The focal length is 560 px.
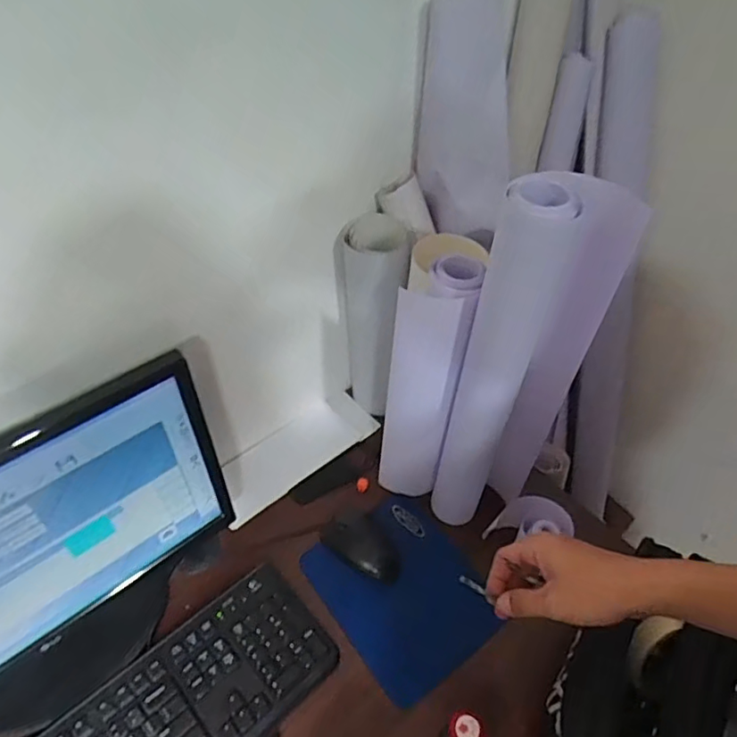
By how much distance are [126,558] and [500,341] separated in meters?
0.454

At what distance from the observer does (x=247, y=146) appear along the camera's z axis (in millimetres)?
611

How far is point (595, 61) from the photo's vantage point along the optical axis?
26.77 inches

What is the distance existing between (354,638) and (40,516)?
1.228 feet

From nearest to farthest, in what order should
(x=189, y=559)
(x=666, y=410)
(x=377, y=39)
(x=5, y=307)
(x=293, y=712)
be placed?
(x=5, y=307) → (x=377, y=39) → (x=293, y=712) → (x=189, y=559) → (x=666, y=410)

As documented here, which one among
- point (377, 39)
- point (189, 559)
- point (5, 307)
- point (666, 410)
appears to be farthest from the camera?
point (666, 410)

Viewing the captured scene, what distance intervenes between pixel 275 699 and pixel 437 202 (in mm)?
594

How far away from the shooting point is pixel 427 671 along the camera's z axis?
64.1 centimetres

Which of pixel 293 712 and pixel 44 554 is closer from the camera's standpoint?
pixel 44 554

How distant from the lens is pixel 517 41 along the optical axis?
70.7 cm

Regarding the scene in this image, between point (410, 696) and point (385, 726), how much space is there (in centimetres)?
4.1

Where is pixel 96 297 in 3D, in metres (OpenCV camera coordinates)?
(-0.256, -0.067, 0.532)

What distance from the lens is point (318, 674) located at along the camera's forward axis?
626 millimetres

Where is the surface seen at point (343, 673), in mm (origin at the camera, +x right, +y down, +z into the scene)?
(-28, 344, 636)

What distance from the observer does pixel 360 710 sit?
0.618 m

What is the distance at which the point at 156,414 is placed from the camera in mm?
508

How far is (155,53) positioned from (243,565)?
0.578m

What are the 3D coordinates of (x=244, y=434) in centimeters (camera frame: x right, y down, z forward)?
(-17.9, 9.6, 81.8)

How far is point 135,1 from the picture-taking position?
0.515 metres

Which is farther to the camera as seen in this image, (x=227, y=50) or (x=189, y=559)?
(x=189, y=559)

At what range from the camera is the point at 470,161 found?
2.148 feet

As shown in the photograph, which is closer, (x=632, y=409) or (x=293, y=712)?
(x=293, y=712)

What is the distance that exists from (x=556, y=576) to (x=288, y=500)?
0.409 m
